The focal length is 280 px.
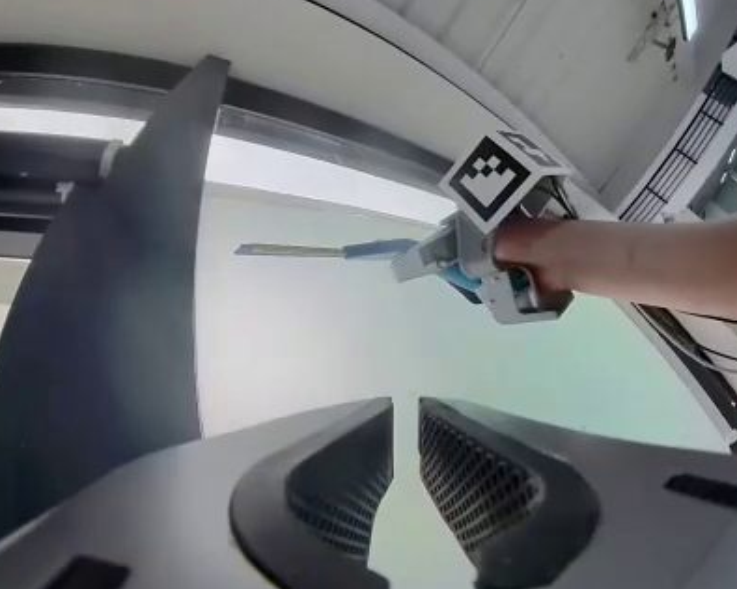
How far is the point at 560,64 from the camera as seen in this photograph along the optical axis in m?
1.204

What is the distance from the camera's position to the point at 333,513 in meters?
0.075

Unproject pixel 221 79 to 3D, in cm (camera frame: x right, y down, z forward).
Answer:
(-32.7, -44.4, 47.1)

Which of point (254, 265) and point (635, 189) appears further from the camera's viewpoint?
point (635, 189)

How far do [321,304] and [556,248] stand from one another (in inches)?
10.19

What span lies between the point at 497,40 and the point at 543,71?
1.556 ft

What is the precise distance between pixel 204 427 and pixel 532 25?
201.7 centimetres

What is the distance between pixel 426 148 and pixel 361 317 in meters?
1.061

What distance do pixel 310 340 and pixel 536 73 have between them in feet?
6.533

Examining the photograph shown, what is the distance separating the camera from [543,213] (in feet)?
0.777

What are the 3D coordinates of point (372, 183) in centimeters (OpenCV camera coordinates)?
(0.7, -33.2, 80.4)

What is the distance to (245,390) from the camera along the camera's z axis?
0.234 metres

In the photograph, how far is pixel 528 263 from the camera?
8.44 inches

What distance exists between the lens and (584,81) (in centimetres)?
133.9

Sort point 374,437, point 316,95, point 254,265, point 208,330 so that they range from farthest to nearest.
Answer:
point 316,95, point 254,265, point 208,330, point 374,437

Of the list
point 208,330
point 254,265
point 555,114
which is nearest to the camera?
point 208,330

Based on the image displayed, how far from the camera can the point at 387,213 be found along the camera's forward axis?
59.4 cm

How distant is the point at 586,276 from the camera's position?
190mm

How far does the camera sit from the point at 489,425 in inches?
3.10

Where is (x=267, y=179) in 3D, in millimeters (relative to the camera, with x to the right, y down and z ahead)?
(-220, -241, 563)

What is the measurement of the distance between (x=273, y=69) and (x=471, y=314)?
0.901 meters

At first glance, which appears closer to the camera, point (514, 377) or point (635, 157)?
point (514, 377)
